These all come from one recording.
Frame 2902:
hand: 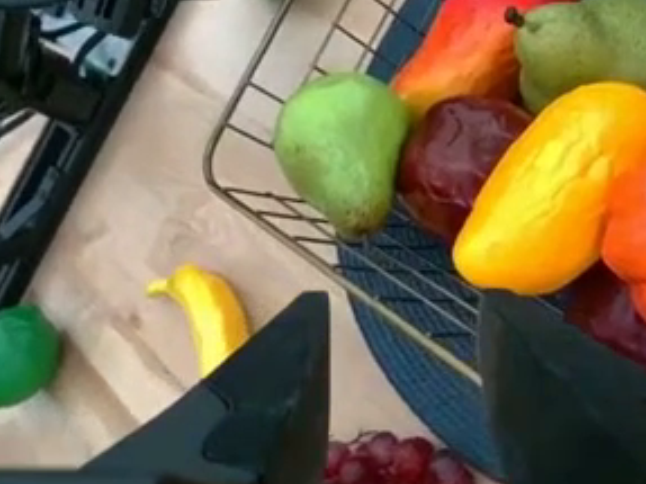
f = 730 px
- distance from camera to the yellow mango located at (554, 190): 28 centimeters
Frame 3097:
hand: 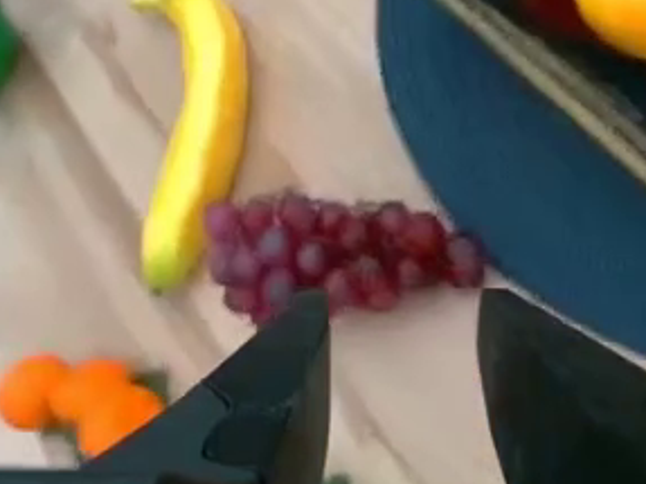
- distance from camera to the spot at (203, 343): 41 centimeters
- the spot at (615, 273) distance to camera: 31 centimeters
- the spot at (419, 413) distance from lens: 35 centimeters
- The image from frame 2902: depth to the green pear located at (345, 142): 36 centimeters
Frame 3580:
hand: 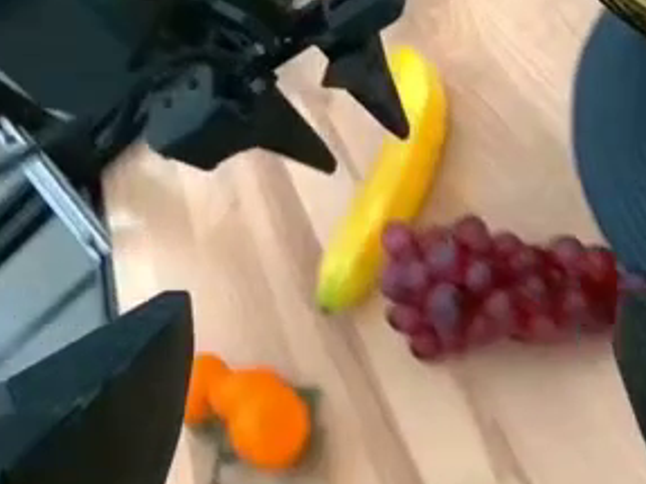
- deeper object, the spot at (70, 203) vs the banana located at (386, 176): The spot at (70, 203)
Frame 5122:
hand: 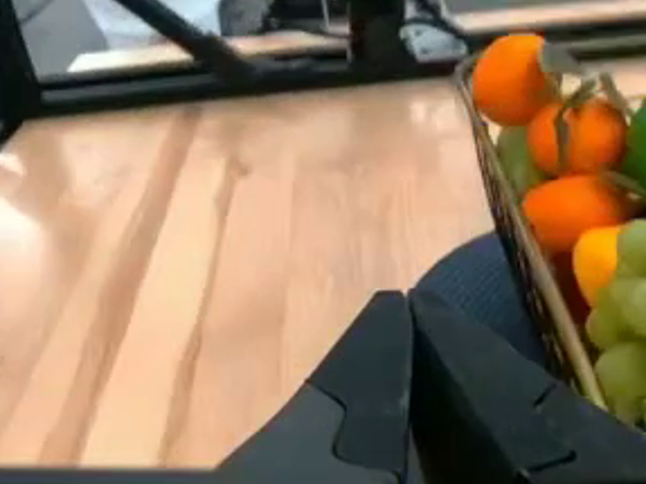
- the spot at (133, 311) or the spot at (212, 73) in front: The spot at (133, 311)
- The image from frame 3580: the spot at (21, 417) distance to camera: 7 centimeters
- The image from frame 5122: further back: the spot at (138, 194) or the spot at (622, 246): The spot at (138, 194)
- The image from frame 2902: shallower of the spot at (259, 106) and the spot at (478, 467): The spot at (478, 467)
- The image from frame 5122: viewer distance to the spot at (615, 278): 24 centimeters
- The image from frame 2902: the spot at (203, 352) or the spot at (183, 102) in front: The spot at (203, 352)
